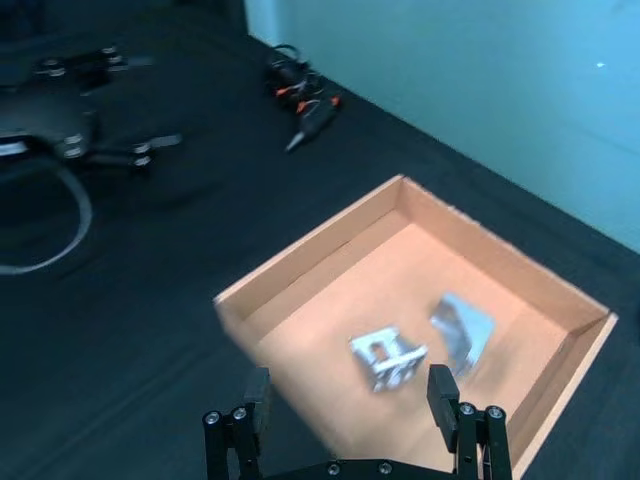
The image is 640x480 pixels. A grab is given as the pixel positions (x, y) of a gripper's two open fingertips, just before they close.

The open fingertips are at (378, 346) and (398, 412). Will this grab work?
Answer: Yes

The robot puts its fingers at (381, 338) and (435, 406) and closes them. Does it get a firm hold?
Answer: Yes

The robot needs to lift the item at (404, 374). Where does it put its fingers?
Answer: [[339, 384], [435, 353]]

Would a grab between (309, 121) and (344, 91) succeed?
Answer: No

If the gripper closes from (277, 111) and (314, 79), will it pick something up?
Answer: Yes

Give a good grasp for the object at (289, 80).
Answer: [[274, 104], [342, 93]]

